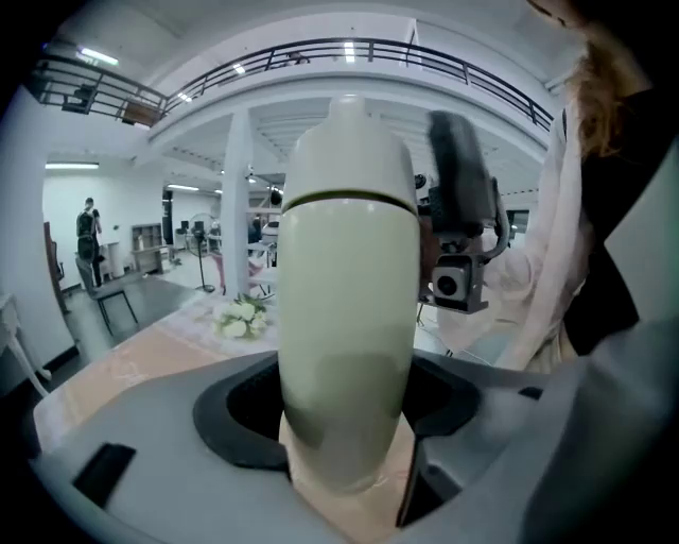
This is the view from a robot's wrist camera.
Question: Give me the range from the camera to point (335, 140). (in cm) A rough figure will do. Format: JSON
Answer: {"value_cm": 9}

Question: How far away from the viewer does point (405, 197) sit? (in cm) A rough figure will do. Format: JSON
Answer: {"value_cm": 9}

Question: Guess how far point (233, 209) is from the lens. (in cm) A rough figure will do. Format: JSON
Answer: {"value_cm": 150}

